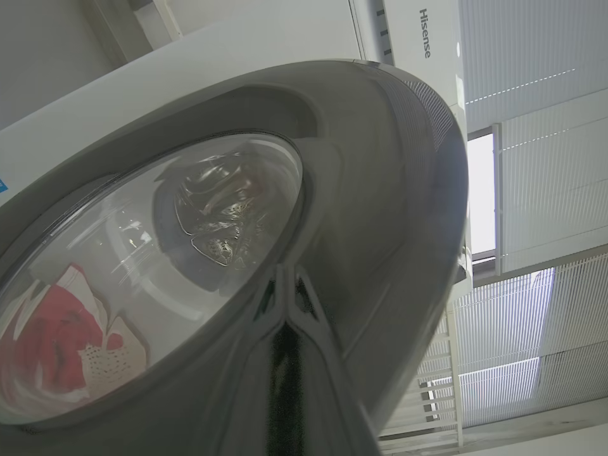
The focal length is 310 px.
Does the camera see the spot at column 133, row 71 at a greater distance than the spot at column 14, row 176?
Nope
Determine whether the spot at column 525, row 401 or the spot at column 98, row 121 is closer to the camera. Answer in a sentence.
The spot at column 98, row 121 sits closer.
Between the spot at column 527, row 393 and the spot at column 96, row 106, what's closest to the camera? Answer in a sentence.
Pretty sure it's the spot at column 96, row 106.
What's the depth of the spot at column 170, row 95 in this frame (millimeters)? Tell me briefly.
379 mm, roughly.
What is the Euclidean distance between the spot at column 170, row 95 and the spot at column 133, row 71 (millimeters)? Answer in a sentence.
It comes to 53 mm.
